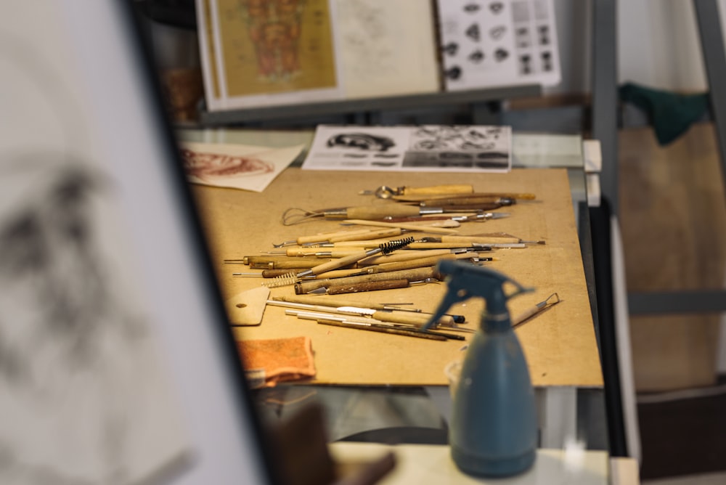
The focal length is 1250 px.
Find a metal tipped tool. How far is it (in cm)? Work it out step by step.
Position in the image: (340, 262)
Edge pixels: (266, 285), (412, 239)
Apparent size = √((412 - 266)² + (285 - 239)²) = 153 px
True size ≈ 19.6 cm
Distance from the camera = focal length × true size / apparent size = 1250 × 19.6 / 153 = 160.1 cm
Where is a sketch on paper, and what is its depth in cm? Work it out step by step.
Position in the image: (412, 148)
Edge pixels: (310, 148), (510, 148)
Apparent size = 510 - 310 = 200 px
True size ≈ 32.9 cm
Distance from the camera = focal length × true size / apparent size = 1250 × 32.9 / 200 = 205.6 cm
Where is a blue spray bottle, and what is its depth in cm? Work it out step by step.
Position in the image: (490, 380)
Edge pixels: (477, 266), (500, 476)
Apparent size = √((500 - 477)² + (476 - 266)²) = 211 px
True size ≈ 20.2 cm
Distance from the camera = focal length × true size / apparent size = 1250 × 20.2 / 211 = 119.7 cm
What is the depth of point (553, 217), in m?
1.742
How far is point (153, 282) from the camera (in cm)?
94.2
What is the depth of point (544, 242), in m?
1.656
